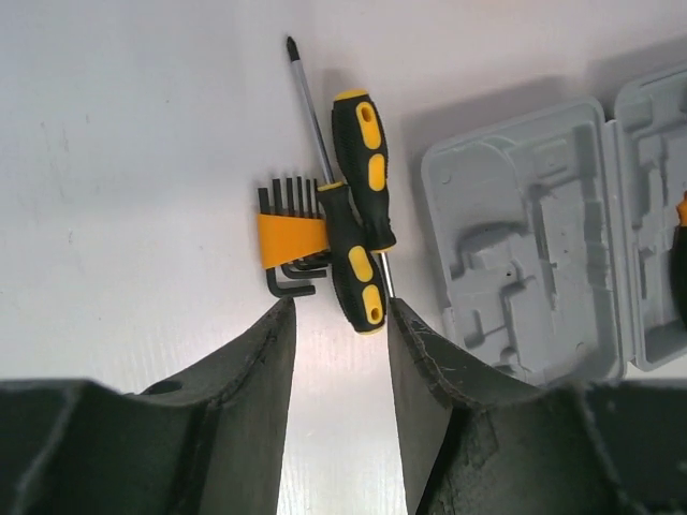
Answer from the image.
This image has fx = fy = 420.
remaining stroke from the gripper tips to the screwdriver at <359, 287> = 46mm
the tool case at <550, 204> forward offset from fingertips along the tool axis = 105mm
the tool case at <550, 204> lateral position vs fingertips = 127mm right
